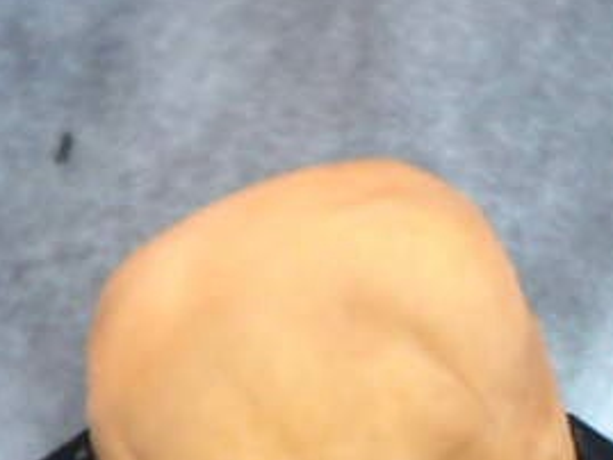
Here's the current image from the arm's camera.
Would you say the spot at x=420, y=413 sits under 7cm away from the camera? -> No
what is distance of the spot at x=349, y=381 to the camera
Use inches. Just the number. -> 3.9
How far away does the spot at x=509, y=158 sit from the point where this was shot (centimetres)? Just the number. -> 15.3
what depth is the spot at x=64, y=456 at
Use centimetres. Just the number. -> 11.8
